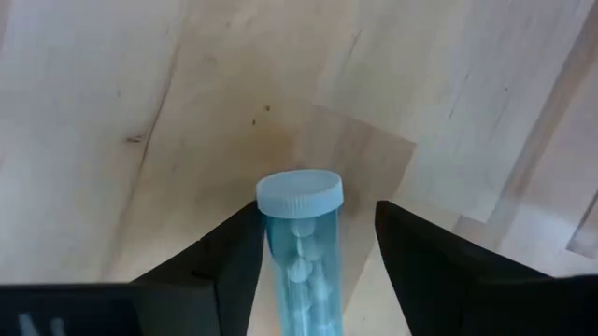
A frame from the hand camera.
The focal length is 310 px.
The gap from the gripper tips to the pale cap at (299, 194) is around 0.028 meters.
